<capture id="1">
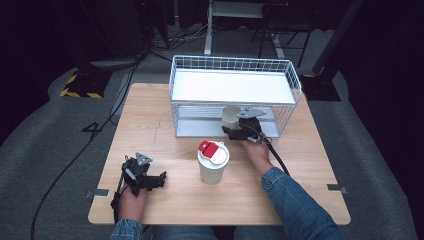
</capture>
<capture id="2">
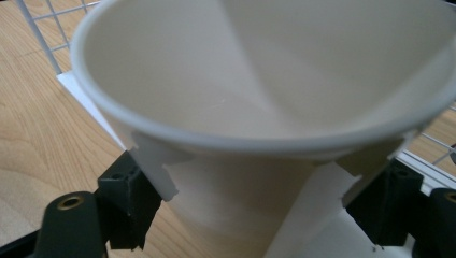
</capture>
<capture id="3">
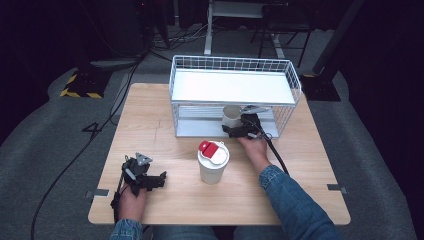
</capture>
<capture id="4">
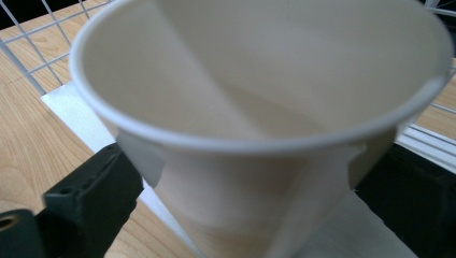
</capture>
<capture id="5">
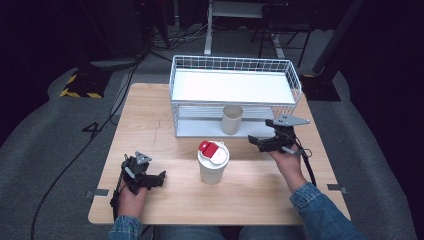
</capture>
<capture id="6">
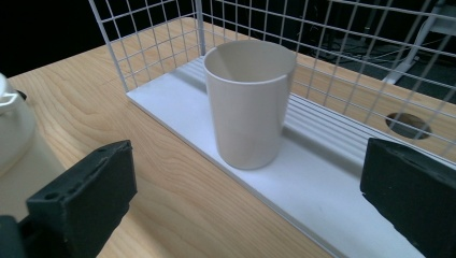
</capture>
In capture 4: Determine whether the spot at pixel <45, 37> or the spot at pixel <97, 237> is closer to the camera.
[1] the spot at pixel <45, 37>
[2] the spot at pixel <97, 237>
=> 2
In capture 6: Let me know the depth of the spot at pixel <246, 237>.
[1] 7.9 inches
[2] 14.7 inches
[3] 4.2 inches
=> 1
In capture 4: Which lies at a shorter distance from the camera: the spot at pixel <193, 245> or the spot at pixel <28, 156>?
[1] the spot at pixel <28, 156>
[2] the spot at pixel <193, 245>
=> 2
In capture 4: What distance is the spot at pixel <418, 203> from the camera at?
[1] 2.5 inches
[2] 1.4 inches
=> 1
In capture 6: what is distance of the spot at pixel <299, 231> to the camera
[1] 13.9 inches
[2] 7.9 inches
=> 2
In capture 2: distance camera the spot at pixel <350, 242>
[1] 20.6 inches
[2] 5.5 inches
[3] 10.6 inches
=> 2
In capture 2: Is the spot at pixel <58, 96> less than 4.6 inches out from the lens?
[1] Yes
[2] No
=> 2
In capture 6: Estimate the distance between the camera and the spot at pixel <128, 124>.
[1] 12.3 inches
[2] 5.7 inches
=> 1
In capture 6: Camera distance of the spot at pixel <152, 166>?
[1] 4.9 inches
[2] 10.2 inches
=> 2
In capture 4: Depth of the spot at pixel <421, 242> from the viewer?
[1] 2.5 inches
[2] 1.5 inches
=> 1
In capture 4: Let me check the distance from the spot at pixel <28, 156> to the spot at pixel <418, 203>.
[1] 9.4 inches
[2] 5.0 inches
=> 1
